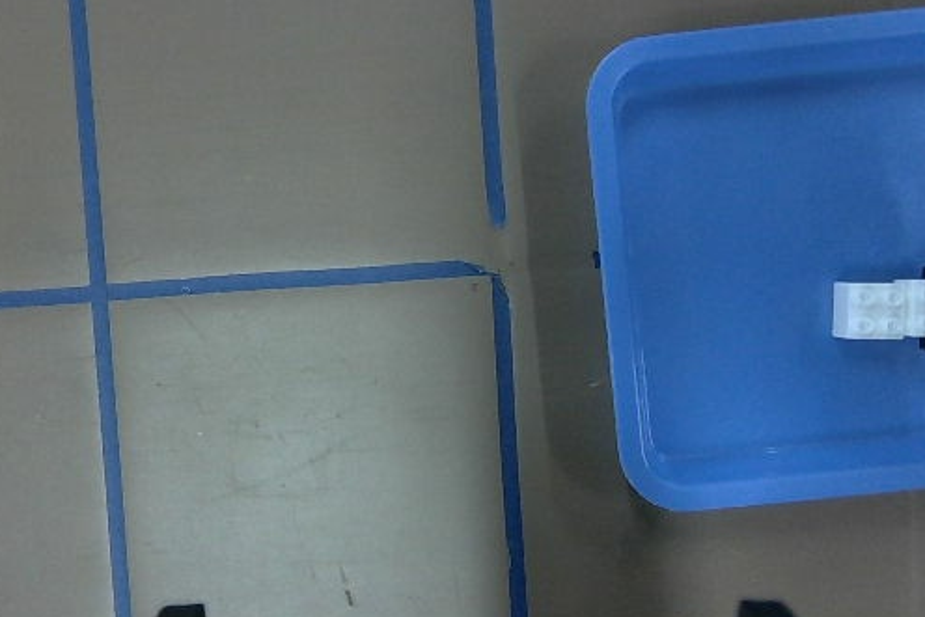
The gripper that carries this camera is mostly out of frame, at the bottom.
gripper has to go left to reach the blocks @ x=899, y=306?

No.

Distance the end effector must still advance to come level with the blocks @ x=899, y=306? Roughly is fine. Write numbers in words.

Three hundred thirty-one millimetres.

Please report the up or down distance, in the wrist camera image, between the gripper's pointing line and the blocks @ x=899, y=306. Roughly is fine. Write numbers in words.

Up twenty millimetres.

